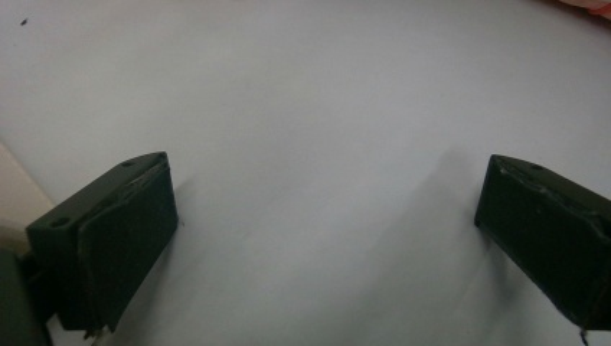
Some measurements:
Query: Depth check: is point x=538, y=188 in front of point x=474, y=19 from the camera's point of view? Return a boolean.
Result: True
Query: Are the camera and point x=420, y=118 more than 30 cm apart? Return a boolean.
Result: False
Query: how far away is point x=538, y=188 from point x=474, y=19
I need it in centimeters. Tell me briefly.
Result: I get 10.3 cm.
Query: How far is point x=545, y=163 from me, looking through this camera (centimeters)? Tell me briefly.
Result: I'd say 10.3 cm.
Query: Looking at this photo, what's the depth of point x=196, y=42 (centimeters)? Tell me briefly.
Result: It's roughly 12.5 cm from the lens.
Query: 28 cm: is point x=404, y=130 farther than that from the camera? Return a boolean.
Result: False
